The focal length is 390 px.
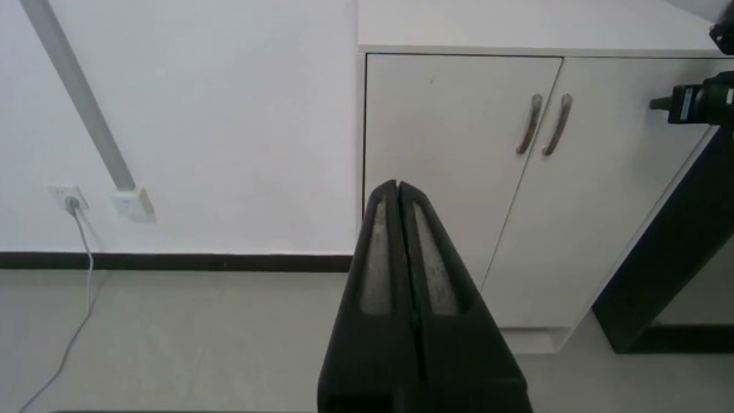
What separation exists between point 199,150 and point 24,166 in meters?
0.368

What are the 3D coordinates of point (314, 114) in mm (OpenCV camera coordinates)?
(-95, -166, 718)

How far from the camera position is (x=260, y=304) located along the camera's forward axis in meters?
0.928

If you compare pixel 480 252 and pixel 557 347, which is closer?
pixel 480 252

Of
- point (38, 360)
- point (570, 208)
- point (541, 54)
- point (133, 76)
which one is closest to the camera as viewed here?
point (541, 54)

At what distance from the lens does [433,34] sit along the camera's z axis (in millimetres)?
425

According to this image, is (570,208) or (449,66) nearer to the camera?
(449,66)

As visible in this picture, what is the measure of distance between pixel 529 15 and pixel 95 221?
3.107ft

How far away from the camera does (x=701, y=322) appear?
804 millimetres

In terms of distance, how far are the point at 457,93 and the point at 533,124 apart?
3.98 inches

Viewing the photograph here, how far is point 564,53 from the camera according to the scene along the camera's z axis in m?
0.414

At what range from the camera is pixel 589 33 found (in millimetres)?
450

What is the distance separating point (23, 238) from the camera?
92.4 cm

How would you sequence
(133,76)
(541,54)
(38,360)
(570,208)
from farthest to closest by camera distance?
(38,360) > (133,76) > (570,208) > (541,54)

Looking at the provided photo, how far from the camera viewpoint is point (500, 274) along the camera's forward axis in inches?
25.99

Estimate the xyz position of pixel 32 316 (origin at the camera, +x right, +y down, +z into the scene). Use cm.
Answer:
(-77.4, 25.5, 90.2)

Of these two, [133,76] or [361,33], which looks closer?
[361,33]

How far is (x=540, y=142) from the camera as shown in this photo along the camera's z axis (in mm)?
484

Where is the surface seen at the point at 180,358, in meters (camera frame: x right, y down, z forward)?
(-0.398, 0.324, 0.832)

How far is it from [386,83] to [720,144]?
1.829ft

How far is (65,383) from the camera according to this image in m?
0.794

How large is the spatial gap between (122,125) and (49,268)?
0.532 m

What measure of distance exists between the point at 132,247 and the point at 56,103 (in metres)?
0.371
